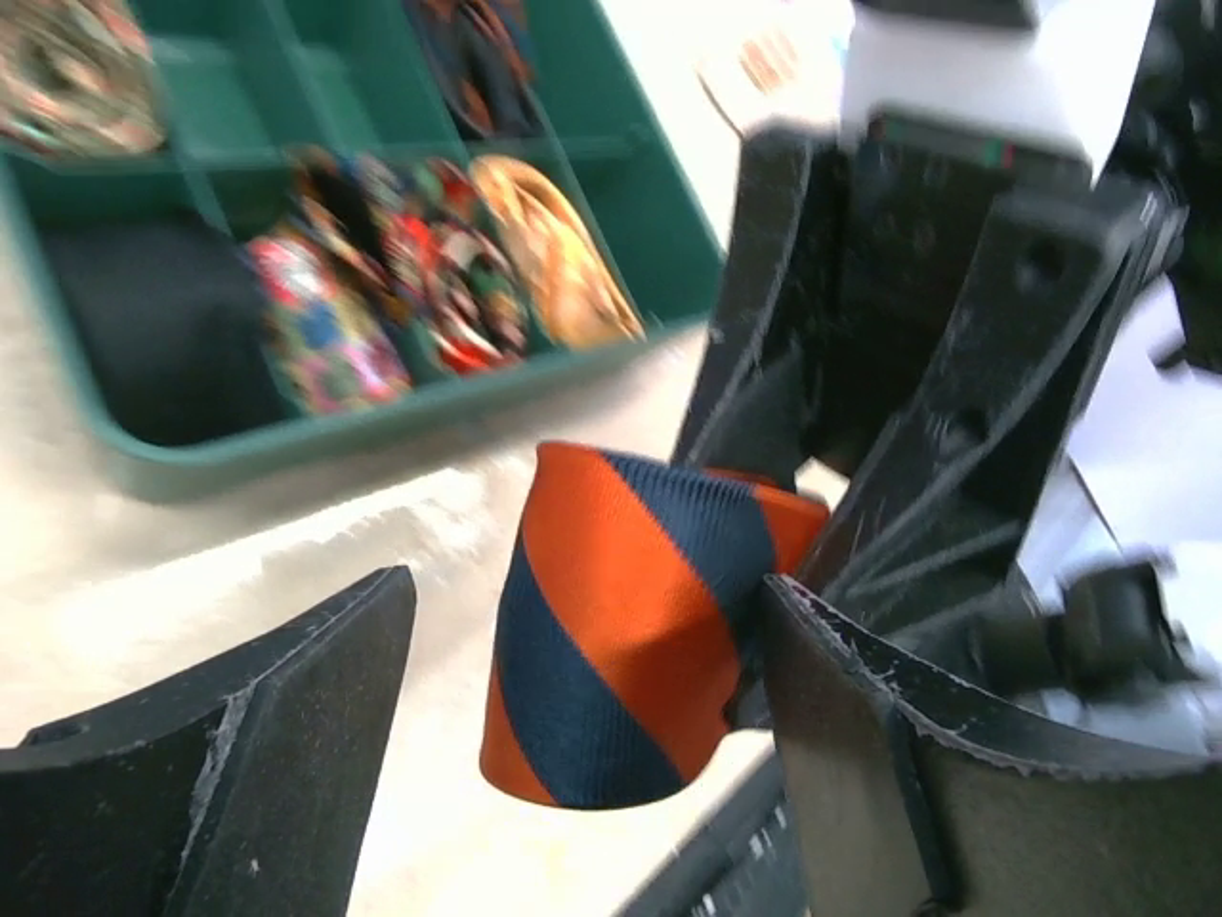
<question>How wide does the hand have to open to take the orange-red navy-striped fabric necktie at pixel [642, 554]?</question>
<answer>Probably around 4.7 cm.</answer>
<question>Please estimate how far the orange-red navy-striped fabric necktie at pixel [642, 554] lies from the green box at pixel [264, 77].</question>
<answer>It comes to 33.7 cm.</answer>
